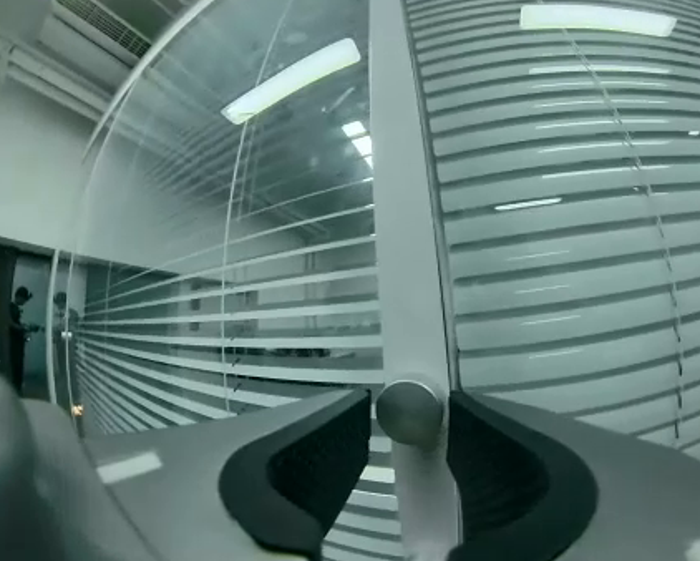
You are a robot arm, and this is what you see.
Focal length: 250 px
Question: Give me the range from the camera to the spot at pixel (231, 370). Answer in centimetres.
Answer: 22.5 centimetres.

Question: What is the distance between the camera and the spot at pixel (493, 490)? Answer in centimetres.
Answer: 5.5 centimetres.

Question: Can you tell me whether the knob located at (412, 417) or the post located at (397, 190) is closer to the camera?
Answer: The knob.

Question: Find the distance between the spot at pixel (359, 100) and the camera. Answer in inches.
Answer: 7.7 inches.

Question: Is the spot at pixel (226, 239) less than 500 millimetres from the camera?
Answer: Yes.

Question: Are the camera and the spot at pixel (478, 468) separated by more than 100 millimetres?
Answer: No.

